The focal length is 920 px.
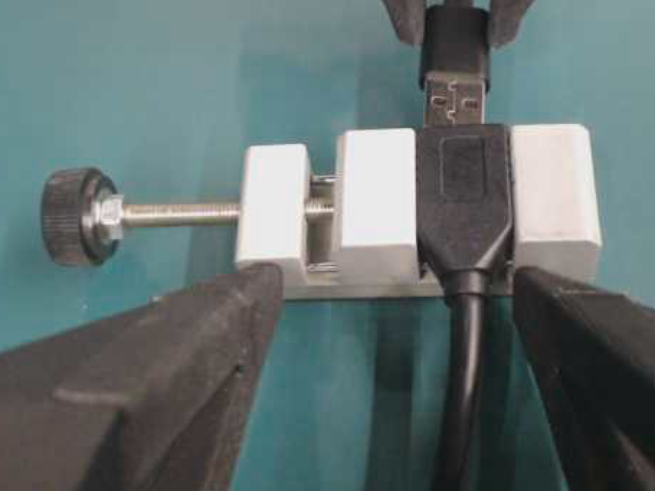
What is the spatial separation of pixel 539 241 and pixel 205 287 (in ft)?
0.171

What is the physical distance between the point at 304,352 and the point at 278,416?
12 millimetres

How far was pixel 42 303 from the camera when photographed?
0.177 m

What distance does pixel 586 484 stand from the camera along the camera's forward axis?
0.128m

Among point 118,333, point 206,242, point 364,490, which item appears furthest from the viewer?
point 206,242

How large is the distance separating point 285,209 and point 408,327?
0.030 m

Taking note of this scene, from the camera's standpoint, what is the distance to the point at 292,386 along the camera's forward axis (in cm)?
16.1

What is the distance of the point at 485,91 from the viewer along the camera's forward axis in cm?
16.3

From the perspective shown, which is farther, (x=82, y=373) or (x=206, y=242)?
(x=206, y=242)

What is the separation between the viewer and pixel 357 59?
19.6cm

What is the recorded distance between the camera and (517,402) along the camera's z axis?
0.503ft

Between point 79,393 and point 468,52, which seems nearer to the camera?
point 79,393

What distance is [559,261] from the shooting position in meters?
0.147

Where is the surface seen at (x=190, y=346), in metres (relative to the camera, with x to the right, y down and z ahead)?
(-0.017, 0.013, 0.116)

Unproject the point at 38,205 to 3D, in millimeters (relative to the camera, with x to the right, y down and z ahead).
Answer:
(-59, -8, 188)

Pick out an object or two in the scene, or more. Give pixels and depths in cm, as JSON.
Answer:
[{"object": "knobbed screw", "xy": [75, 216], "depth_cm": 16.0}, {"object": "female connector", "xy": [464, 199], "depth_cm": 14.7}]

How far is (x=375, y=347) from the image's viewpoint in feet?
0.532

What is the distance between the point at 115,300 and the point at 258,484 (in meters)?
0.046
